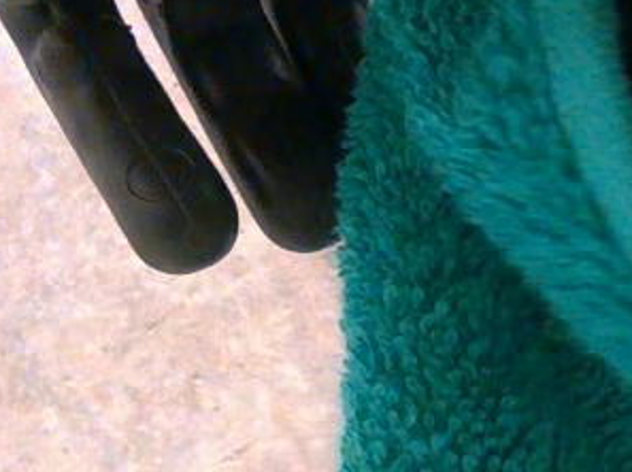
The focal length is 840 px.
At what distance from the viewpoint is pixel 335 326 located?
0.676m

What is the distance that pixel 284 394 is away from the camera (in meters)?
0.668

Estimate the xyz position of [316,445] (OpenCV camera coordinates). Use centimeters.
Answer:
(0.1, 16.9, 67.2)

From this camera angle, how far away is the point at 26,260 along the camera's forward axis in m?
0.635

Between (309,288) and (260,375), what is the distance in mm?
79

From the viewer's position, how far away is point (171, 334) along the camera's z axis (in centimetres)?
65.3

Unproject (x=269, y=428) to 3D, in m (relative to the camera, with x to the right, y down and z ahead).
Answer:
(-0.036, 0.153, 0.665)

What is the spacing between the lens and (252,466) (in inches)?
26.08

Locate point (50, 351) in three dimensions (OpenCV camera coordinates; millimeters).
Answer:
(-195, 86, 637)

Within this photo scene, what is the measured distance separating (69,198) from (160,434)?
0.627 feet

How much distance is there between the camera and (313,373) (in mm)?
673

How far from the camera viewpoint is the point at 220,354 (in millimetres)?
660

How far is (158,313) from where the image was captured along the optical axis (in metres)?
0.651

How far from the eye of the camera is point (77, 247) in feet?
2.105

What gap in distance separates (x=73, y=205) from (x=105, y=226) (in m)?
0.027
